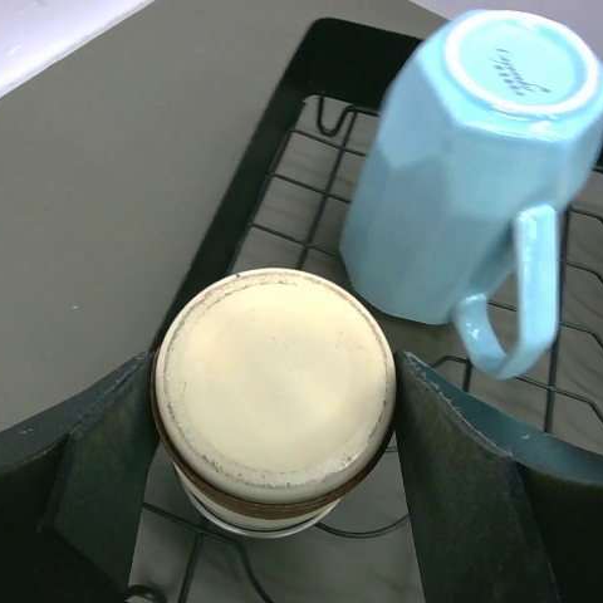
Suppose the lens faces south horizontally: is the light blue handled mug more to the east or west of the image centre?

west

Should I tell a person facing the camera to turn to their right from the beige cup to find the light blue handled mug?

no

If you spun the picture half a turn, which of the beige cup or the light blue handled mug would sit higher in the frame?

the beige cup

